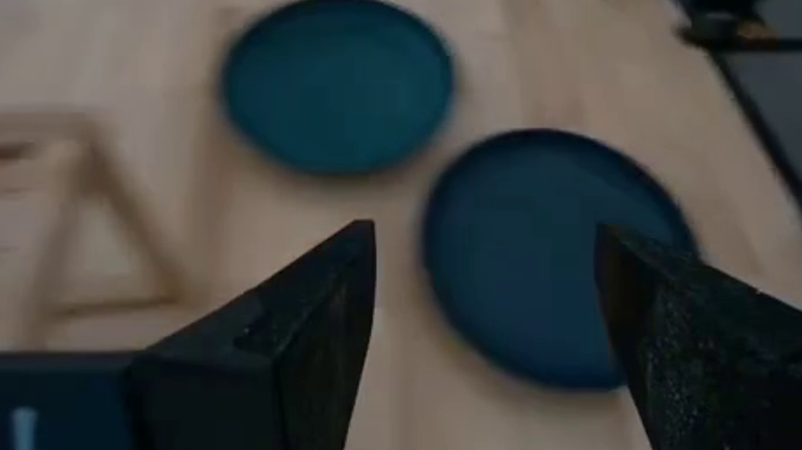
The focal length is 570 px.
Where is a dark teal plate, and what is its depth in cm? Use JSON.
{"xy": [337, 70], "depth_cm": 49.6}
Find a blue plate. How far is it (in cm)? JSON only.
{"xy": [538, 182], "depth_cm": 43.9}
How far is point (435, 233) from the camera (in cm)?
39.5
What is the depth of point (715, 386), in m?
0.069
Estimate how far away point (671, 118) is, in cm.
51.2
